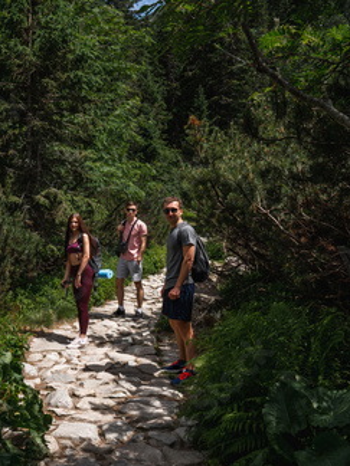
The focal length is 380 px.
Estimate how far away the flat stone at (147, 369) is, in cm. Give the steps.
Endpoints: (136, 368), (159, 368)
True size ≈ 31.8 cm
Apparent size = 159 - 136 = 23 px
Distance = focal length · true size / apparent size = 380 · 31.8 / 23 = 525.4 cm
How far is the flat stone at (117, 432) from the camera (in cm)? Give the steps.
Endpoints: (101, 431), (133, 431)
True size ≈ 30.4 cm
Apparent size = 133 - 101 = 32 px
Distance = focal length · true size / apparent size = 380 · 30.4 / 32 = 361.0 cm
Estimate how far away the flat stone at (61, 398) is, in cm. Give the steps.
Endpoints: (45, 400), (72, 400)
True size ≈ 29.3 cm
Apparent size = 72 - 45 = 27 px
Distance = focal length · true size / apparent size = 380 · 29.3 / 27 = 412.4 cm
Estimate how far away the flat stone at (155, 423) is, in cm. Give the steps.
Endpoints: (135, 425), (174, 421)
True size ≈ 37.8 cm
Apparent size = √((174 - 135)² + (425 - 421)²) = 39 px
Distance = focal length · true size / apparent size = 380 · 37.8 / 39 = 368.3 cm
